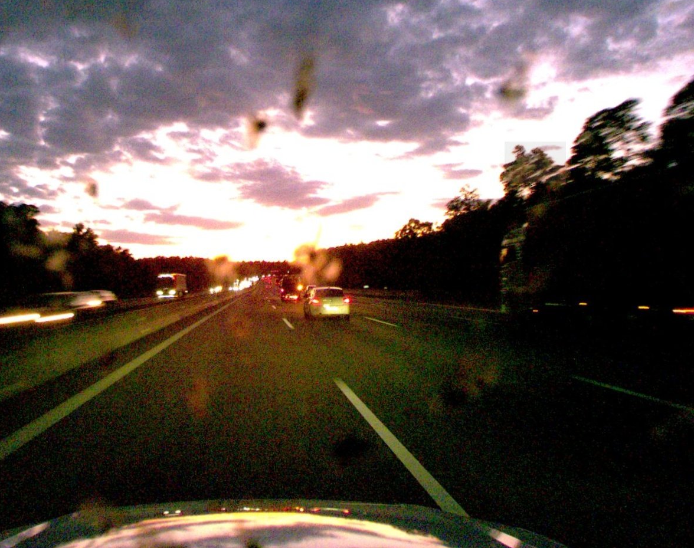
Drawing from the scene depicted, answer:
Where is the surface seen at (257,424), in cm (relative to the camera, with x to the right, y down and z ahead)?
(-97, 162, 618)

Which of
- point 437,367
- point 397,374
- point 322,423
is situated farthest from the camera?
point 437,367

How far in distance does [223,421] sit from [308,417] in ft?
3.19

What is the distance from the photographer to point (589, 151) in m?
73.0

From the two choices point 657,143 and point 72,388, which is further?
point 657,143

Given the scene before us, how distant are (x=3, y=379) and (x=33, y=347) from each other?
1.40 meters

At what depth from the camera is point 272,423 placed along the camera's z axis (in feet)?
20.4

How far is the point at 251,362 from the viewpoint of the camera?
11051 mm

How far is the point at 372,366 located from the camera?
10709 mm

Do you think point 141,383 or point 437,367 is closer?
point 141,383

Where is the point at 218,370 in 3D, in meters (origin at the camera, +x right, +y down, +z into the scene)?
(-2.28, 1.70, 10.03)

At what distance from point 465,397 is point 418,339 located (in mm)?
7914

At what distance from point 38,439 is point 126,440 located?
932 mm

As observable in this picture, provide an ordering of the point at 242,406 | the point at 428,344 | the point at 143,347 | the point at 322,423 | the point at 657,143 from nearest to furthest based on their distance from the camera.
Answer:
1. the point at 322,423
2. the point at 242,406
3. the point at 143,347
4. the point at 428,344
5. the point at 657,143

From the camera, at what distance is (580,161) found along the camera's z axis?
73.1 m

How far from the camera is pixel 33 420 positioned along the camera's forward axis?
19.7 ft

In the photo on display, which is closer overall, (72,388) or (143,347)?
(72,388)

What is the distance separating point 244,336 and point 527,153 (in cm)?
7329

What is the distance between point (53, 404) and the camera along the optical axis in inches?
272

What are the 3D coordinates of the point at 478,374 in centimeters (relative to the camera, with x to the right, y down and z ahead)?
(213, 163, 990)

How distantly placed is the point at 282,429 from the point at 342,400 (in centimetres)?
165

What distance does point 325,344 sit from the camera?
48.4 feet

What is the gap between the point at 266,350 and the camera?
1330 cm
